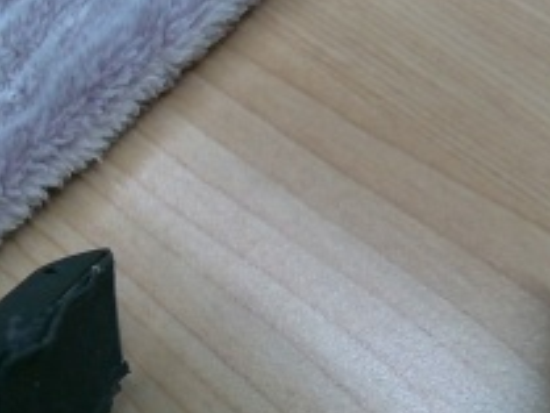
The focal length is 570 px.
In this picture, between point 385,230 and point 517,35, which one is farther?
point 517,35

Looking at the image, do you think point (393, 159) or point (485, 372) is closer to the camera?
point (485, 372)

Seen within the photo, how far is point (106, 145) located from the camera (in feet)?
0.423

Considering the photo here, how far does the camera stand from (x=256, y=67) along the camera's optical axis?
13.8cm

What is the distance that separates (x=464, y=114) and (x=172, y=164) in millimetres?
65

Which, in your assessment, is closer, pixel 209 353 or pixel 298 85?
pixel 209 353

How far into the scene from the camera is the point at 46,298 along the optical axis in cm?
7.5

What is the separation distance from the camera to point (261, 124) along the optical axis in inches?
5.10

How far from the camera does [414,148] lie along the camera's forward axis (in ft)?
0.404

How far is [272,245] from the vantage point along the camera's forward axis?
0.116m

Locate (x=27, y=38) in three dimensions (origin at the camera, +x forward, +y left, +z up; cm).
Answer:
(13.2, 5.5, 3.7)

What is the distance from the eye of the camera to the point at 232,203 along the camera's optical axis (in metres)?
0.121

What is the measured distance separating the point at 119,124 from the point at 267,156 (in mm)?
34

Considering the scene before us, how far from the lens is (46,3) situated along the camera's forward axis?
13.6 centimetres

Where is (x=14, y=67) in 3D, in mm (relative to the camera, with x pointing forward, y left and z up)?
(129, 57, 30)

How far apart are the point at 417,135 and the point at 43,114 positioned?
7.9cm

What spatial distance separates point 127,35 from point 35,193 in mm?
39

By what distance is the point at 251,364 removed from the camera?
105mm

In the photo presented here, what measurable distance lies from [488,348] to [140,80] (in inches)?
3.57

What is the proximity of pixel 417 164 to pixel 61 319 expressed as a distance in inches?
3.08

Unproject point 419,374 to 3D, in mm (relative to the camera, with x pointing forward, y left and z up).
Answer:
(101, -26, -31)
